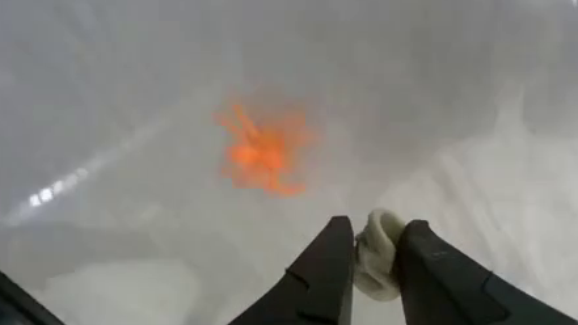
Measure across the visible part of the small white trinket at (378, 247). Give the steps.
True size ≈ 2.4 cm
Endpoints: (374, 299), (382, 209)
Apparent size = √((382 − 374)² + (299 − 209)²) = 90 px
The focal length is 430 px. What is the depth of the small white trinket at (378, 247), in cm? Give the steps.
Distance from the camera = focal length × true size / apparent size = 430 × 2.4 / 90 = 11.5 cm
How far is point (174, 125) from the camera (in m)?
0.136
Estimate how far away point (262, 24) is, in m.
0.115
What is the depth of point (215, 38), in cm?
11.9
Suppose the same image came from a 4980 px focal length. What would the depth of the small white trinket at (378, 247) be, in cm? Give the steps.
Distance from the camera = focal length × true size / apparent size = 4980 × 2.4 / 90 = 132.8 cm
